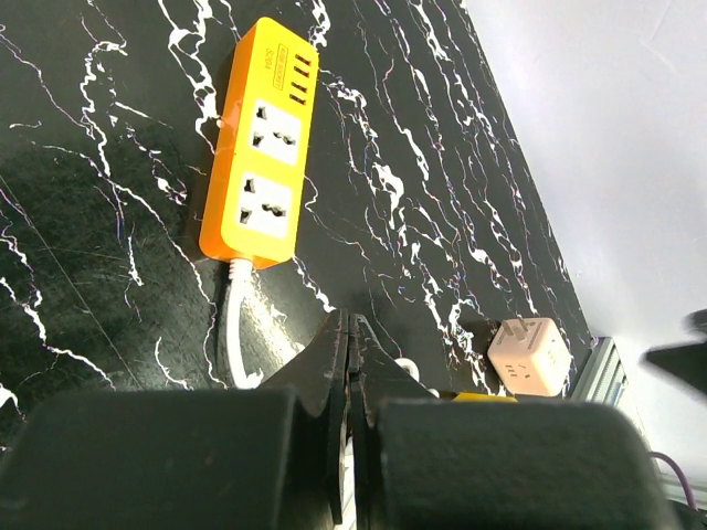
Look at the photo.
Say the depth of the spot at pixel (589, 252).
[A] 12 in
[B] 24 in
[C] 49 in
[D] 100 in
-> B
What is the depth value of the spot at pixel (666, 61)?
[A] 9 in
[B] 18 in
-> B
Check which of the spot at pixel (540, 181) and the spot at pixel (328, 179) is farther from the camera.
[A] the spot at pixel (540, 181)
[B] the spot at pixel (328, 179)
-> A
